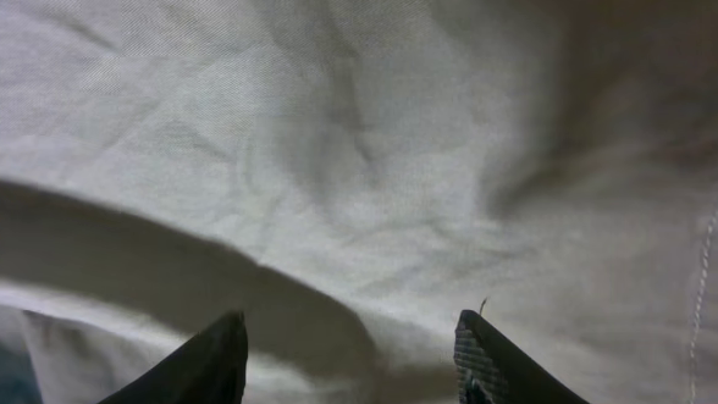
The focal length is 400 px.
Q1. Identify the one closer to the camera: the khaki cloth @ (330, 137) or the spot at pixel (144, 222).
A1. khaki cloth @ (330, 137)

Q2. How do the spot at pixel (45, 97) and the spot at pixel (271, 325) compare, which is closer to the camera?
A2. spot at pixel (45, 97)

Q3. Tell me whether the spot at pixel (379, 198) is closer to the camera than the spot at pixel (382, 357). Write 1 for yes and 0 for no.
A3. 1

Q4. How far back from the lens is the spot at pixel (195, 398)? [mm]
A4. 66

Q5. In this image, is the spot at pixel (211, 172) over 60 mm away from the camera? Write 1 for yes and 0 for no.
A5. 1

